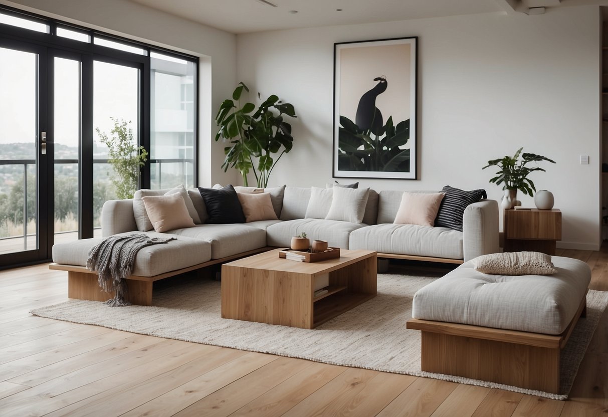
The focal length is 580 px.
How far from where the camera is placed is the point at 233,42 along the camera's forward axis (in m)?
8.28

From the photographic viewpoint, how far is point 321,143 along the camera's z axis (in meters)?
7.84

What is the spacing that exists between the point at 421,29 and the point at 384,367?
17.8 ft

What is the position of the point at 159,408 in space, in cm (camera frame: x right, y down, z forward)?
(-58, 80, 231)

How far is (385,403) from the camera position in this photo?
7.79ft

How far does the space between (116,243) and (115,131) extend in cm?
278

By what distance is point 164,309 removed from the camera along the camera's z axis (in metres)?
3.93

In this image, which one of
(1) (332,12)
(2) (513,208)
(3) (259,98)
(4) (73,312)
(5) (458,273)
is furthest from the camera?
(3) (259,98)

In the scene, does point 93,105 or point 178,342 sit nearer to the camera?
point 178,342

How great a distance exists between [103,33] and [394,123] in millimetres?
3594

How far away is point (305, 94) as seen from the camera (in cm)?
792

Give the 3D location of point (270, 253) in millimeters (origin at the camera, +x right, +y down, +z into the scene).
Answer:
(-241, 330, 4203)

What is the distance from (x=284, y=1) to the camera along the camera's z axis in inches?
254

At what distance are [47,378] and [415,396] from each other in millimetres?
1658

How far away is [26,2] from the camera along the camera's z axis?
207 inches

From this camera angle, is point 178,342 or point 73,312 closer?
point 178,342

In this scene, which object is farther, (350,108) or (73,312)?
(350,108)

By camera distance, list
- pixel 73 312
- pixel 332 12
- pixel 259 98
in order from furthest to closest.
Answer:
pixel 259 98 > pixel 332 12 > pixel 73 312

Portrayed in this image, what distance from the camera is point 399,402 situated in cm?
238

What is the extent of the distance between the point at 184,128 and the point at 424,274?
13.4ft

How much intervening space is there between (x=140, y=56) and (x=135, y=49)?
3.7 inches

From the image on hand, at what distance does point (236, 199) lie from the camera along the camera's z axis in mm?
5797

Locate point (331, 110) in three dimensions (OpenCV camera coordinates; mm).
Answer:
(363, -1321, 7754)
